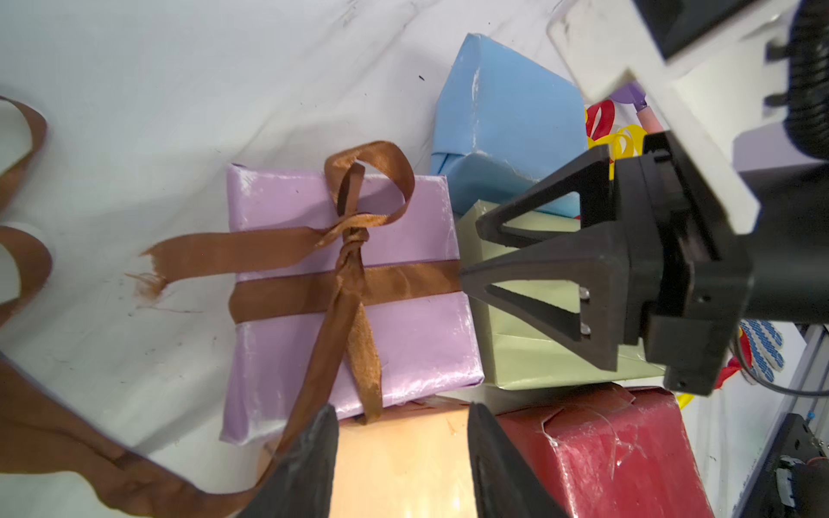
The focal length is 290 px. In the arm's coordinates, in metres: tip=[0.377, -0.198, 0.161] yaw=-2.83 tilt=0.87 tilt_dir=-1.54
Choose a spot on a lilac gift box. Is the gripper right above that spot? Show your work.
Lilac gift box: at (404, 341)
Going straight down, the gripper lands at: (371, 402)
Error right in the image: about 0.018 m
Error up in the image: about 0.029 m
Image right, in the arm's axes = (cos(yaw), sin(yaw)) = (cos(-2.83), sin(-2.83)) = (-0.952, -0.307)
Image up, in the arm's axes = (-sin(yaw), cos(yaw)) = (0.307, -0.952)
Move = error right * image right + error up * image up = 0.018 * (-0.952, -0.307) + 0.029 * (0.307, -0.952) = (-0.008, -0.033) m
Target = tip + move = (0.377, -0.198) + (-0.008, -0.033) = (0.369, -0.231) m
Length of the move = sqrt((-0.008)^2 + (-0.033)^2) = 0.034 m
Lined up (within 0.02 m)? 0.034 >= 0.02, so no
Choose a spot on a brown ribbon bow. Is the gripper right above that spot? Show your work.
Brown ribbon bow: at (354, 238)
Going straight down, the gripper lands at: (371, 402)
Error right in the image: about -0.017 m
Error up in the image: about 0.075 m
Image right, in the arm's axes = (cos(yaw), sin(yaw)) = (cos(-2.83), sin(-2.83)) = (-0.952, -0.307)
Image up, in the arm's axes = (-sin(yaw), cos(yaw)) = (0.307, -0.952)
Move = error right * image right + error up * image up = -0.017 * (-0.952, -0.307) + 0.075 * (0.307, -0.952) = (0.039, -0.066) m
Target = tip + move = (0.377, -0.198) + (0.039, -0.066) = (0.416, -0.264) m
Length of the move = sqrt(0.039^2 + (-0.066)^2) = 0.077 m
Lined up (within 0.02 m)? 0.077 >= 0.02, so no
